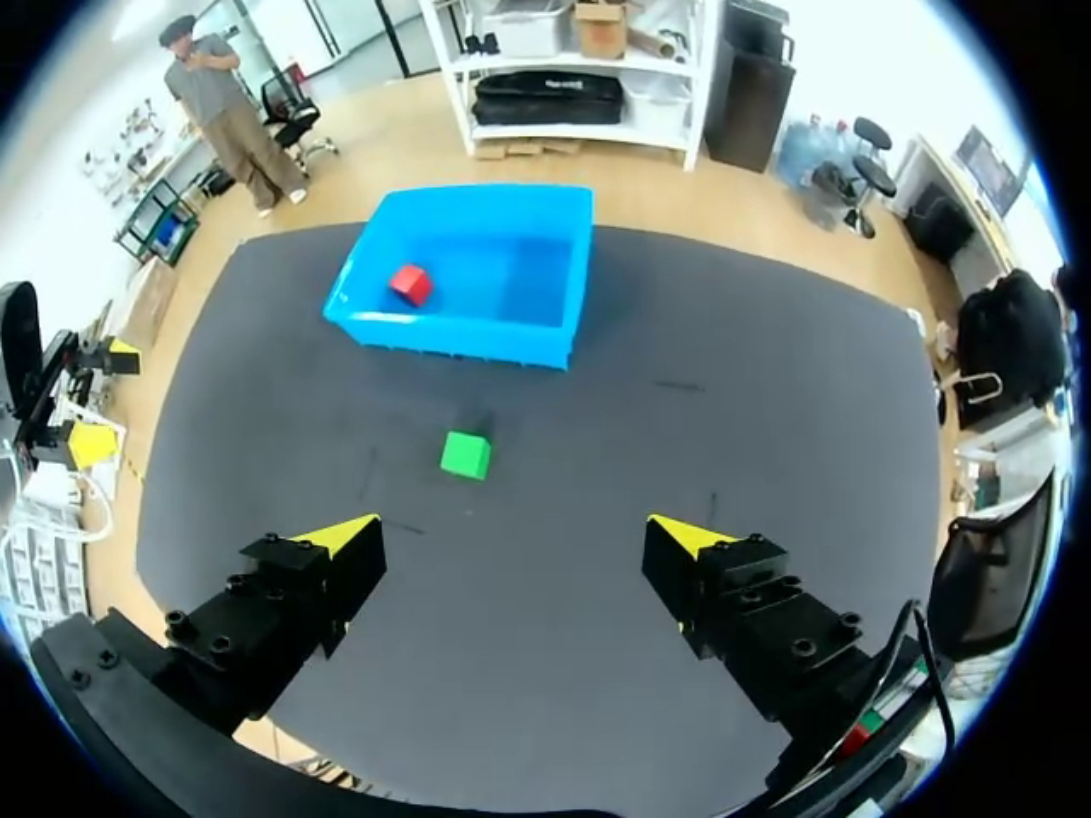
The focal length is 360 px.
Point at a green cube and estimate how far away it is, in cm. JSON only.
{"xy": [462, 455], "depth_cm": 27.2}
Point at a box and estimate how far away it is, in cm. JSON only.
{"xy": [520, 341], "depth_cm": 27.1}
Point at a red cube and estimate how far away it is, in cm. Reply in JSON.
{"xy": [408, 283], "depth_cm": 33.1}
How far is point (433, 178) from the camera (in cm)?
151.7
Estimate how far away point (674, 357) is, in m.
0.306
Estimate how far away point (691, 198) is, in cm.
126.8
